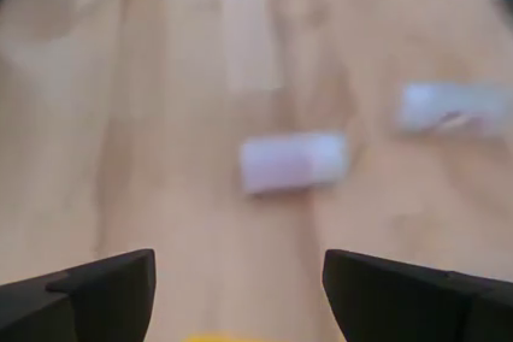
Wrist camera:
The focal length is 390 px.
Edge to edge, the white roll @ x=292, y=161 spans 0.033 meters.
Judging from the image, the white roll @ x=292, y=161 is about 0.065 meters long.
The depth of the white roll @ x=292, y=161 is 0.230 meters.
